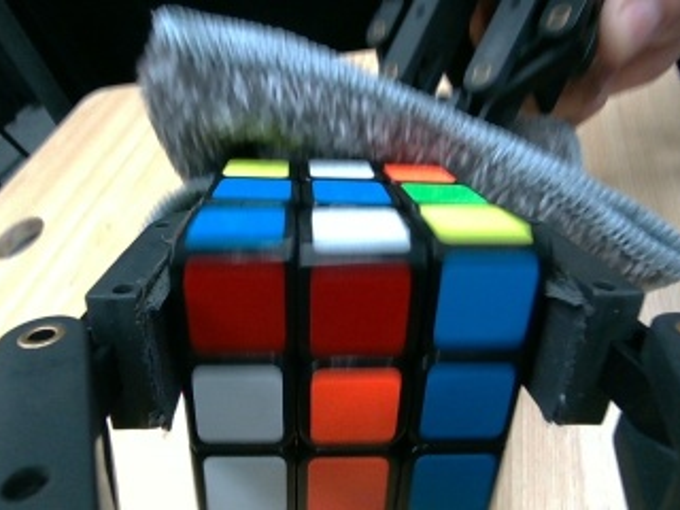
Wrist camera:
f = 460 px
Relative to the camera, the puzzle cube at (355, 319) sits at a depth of 7.6 centimeters.
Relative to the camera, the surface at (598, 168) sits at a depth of 29.7 centimeters.
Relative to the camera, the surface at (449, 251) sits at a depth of 7.2 centimeters.
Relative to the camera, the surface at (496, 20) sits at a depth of 13.2 centimeters.
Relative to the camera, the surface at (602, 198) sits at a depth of 11.9 centimeters.
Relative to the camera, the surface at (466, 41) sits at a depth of 17.2 centimeters.
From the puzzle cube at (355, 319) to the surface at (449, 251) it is 1.8 centimeters.
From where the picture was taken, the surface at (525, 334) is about 7.9 centimeters away.
